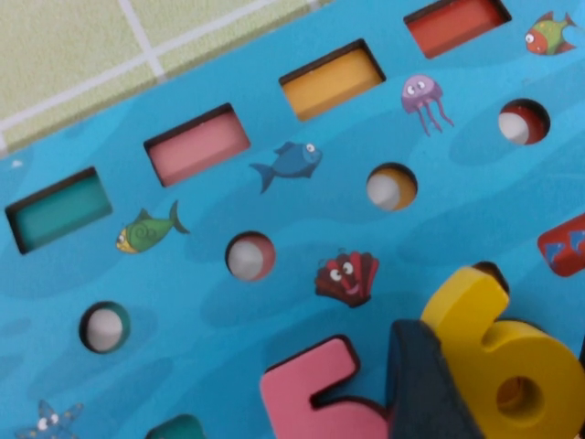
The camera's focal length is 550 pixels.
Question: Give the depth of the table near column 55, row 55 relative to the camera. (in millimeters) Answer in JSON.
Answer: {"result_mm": 168}

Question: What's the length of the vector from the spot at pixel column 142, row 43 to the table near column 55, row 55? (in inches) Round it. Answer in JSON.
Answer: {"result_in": 1}

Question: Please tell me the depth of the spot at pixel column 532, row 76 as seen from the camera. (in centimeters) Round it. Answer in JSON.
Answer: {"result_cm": 15}

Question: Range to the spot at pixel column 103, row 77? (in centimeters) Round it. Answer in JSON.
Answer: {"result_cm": 17}

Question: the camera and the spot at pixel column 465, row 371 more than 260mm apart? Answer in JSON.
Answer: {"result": false}

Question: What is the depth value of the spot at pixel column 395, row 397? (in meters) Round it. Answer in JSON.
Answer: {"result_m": 0.08}

